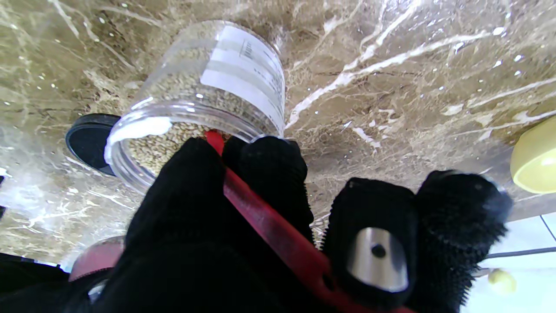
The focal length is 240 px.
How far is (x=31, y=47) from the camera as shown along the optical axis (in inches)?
6.31

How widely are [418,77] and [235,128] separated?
14.9 cm

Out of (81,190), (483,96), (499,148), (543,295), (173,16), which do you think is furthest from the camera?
(543,295)

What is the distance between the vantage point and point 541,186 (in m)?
0.234

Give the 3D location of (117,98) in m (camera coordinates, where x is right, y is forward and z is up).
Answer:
(-0.135, 0.194, 0.050)

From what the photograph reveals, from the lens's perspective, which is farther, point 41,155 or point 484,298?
point 484,298

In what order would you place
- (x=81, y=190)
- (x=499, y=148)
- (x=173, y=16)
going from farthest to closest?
(x=81, y=190) > (x=499, y=148) > (x=173, y=16)

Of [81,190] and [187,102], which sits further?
[81,190]

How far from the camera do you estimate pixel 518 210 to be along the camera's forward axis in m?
0.372

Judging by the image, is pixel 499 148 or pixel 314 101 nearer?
pixel 314 101

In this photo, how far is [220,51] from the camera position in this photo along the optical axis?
12.9cm

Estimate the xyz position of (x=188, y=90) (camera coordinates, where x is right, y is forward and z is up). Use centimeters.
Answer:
(-4.3, 11.1, 3.3)

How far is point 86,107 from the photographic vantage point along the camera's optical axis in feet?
0.662

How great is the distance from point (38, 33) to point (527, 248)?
2.388 ft

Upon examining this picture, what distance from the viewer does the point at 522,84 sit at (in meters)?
0.181

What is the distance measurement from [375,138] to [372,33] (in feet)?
0.348

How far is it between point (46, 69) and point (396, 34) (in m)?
0.251

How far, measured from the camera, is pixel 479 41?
156 mm

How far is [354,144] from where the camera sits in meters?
0.239

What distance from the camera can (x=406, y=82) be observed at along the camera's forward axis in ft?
0.592

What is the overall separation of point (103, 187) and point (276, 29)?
0.295 meters

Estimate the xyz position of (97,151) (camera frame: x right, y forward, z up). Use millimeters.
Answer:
(-183, 234, 8)

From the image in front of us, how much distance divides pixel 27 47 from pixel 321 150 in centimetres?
24.3
